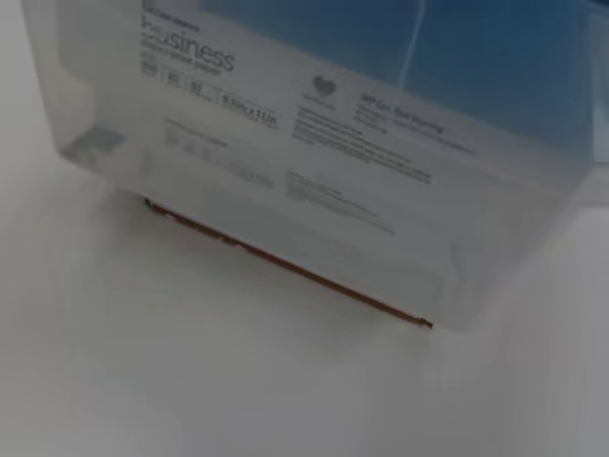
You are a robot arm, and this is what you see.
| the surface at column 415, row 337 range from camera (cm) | 32.8 |
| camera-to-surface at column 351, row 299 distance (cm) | 33.9 |
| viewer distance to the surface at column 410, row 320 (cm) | 33.4 |
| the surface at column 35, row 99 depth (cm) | 37.7 |
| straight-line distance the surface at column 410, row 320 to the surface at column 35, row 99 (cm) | 27.5 |
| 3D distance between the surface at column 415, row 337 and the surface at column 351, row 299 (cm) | 4.2 |
